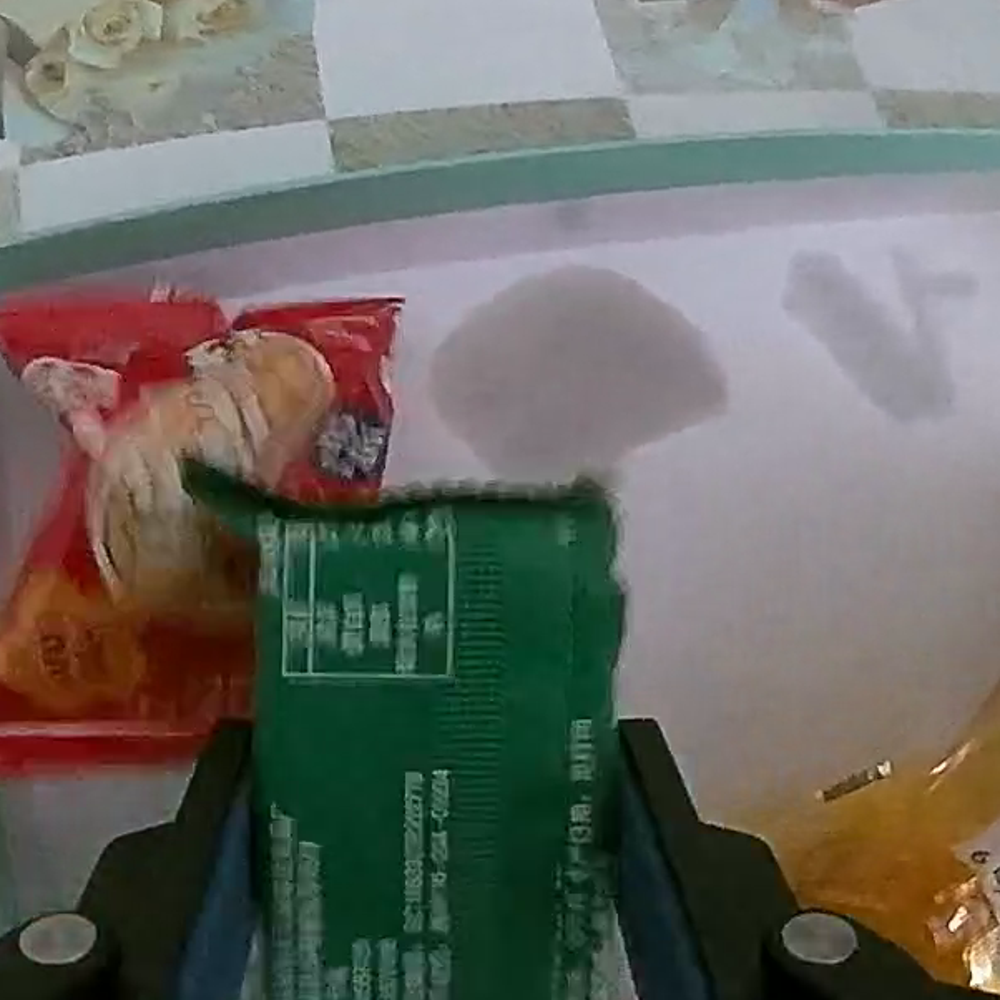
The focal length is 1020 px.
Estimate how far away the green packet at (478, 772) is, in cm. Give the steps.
Physical size ≈ 3.8 cm
Edge pixels: (254, 782), (611, 767)
Apparent size = √((611 - 254)² + (782 - 767)²) = 357 px
Depth = focal length · physical size / apparent size = 1020 · 3.8 / 357 = 10.9 cm
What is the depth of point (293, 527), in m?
0.104
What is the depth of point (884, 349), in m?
0.197
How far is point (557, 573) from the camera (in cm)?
10.6
